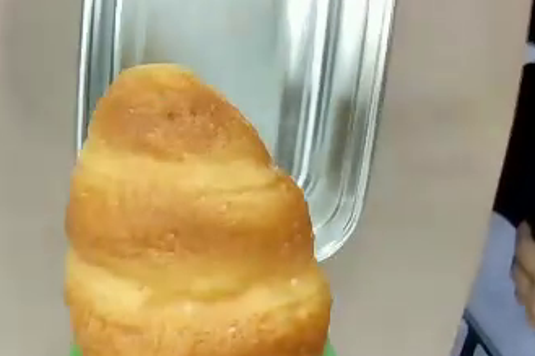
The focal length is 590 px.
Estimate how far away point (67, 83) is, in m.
0.280
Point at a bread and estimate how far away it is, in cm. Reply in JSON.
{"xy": [197, 295], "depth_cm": 9.5}
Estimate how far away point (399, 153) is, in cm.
31.7
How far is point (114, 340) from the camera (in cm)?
9.6
